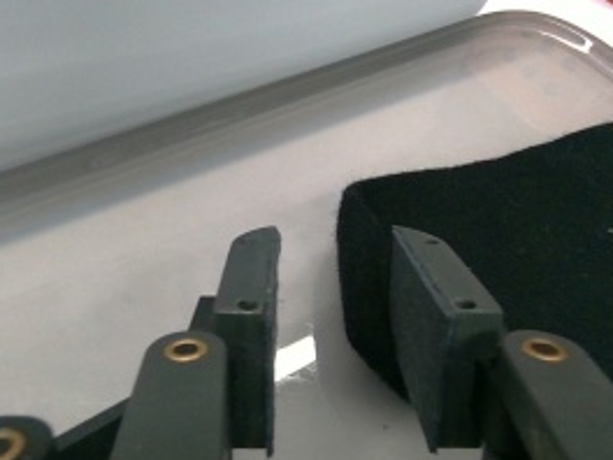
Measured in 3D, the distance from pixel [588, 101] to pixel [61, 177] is 190 mm.
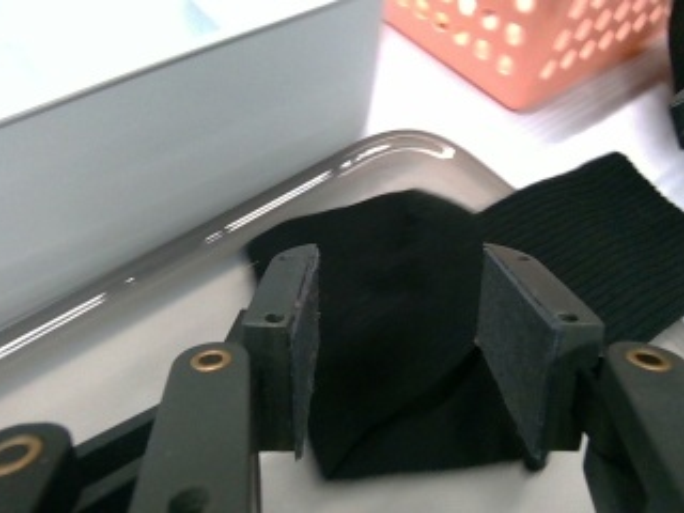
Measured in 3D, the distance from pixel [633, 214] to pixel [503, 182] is 54 mm.
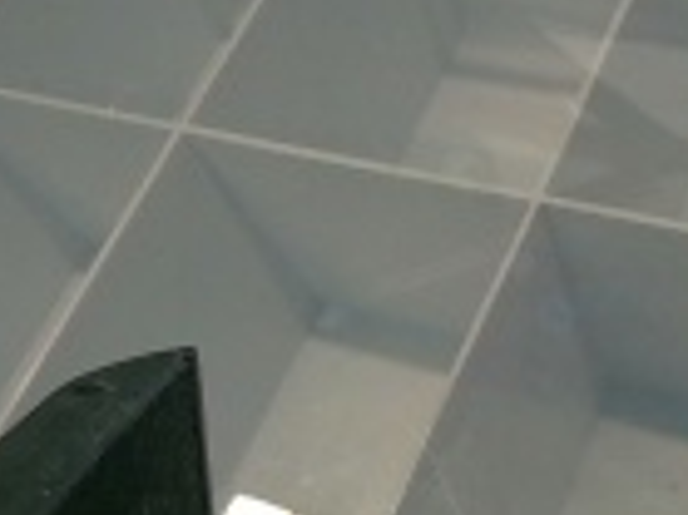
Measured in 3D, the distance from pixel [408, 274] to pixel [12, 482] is 107 mm.
